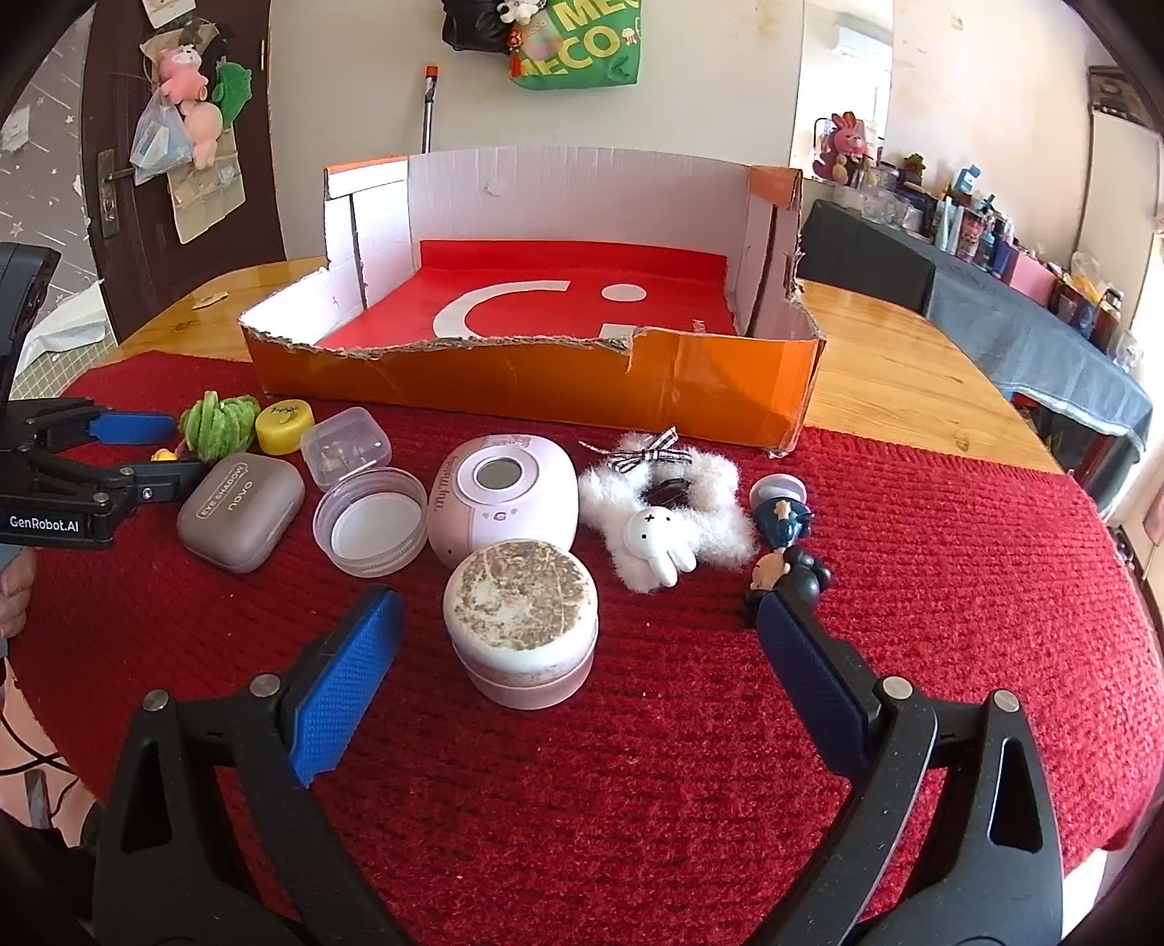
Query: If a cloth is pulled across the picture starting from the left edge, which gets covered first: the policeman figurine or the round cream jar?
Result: the round cream jar
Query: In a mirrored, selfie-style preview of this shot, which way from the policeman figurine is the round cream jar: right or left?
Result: right
